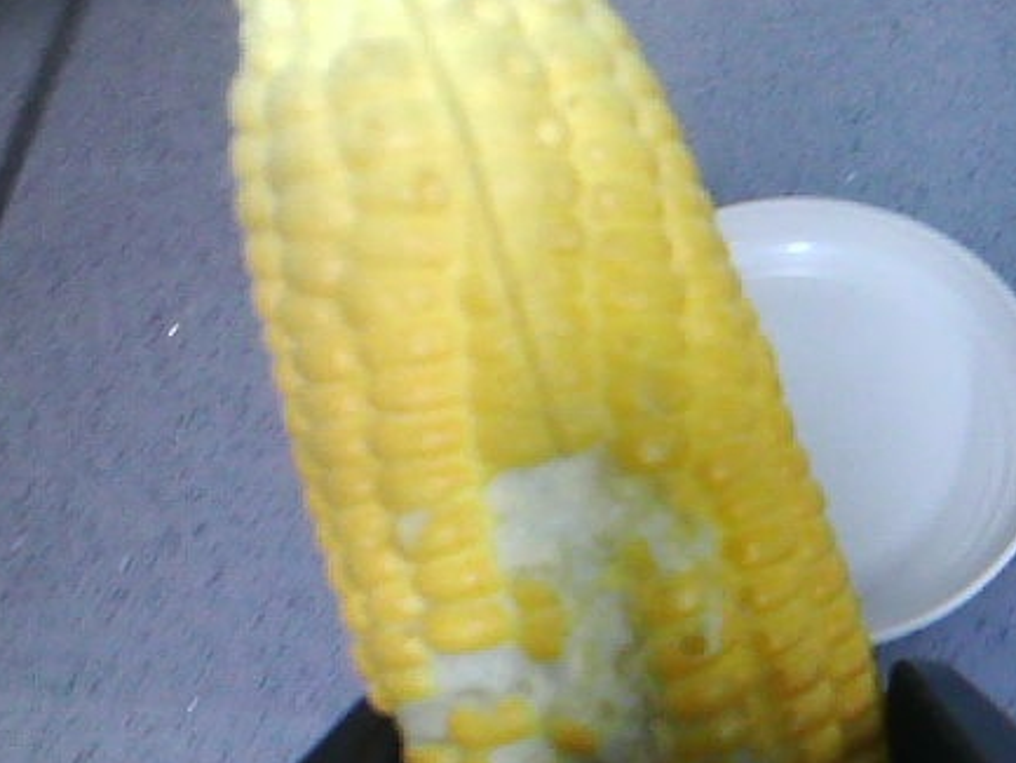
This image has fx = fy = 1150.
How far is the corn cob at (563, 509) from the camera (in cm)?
10.2
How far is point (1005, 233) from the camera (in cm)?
50.3
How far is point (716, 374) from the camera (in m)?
0.10
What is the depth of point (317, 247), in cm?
9.2
